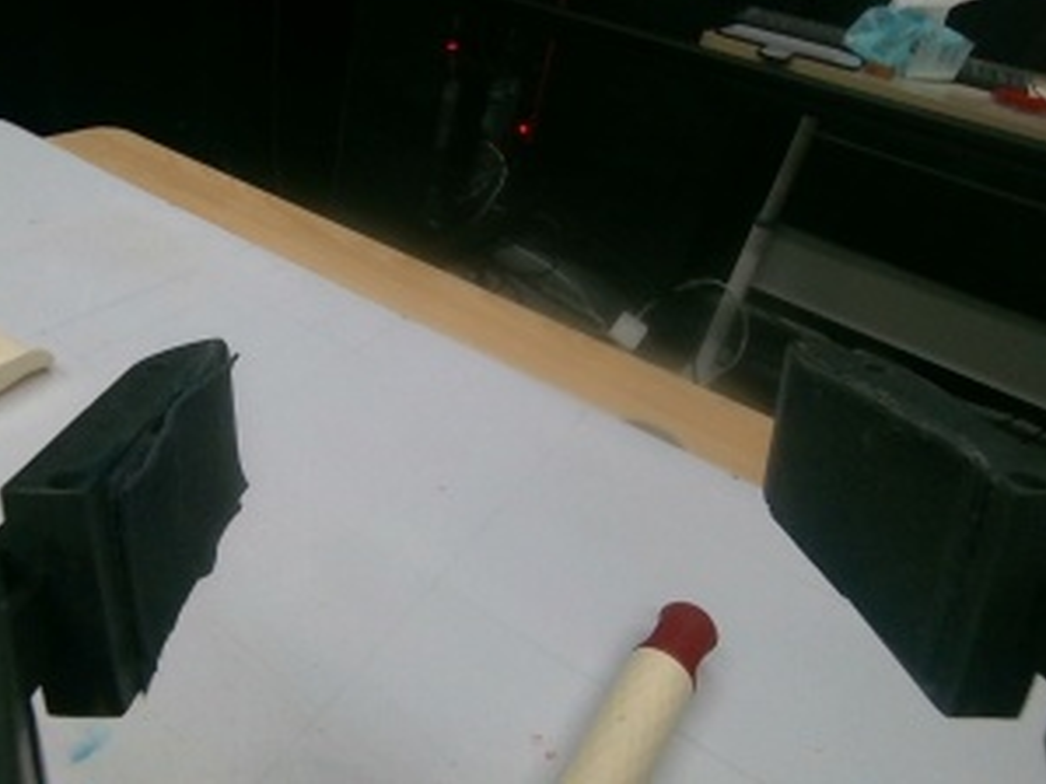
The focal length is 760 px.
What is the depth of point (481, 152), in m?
1.917
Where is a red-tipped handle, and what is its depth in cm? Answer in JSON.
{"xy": [638, 694], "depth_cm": 24.0}
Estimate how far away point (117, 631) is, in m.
0.069
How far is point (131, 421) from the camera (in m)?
0.077
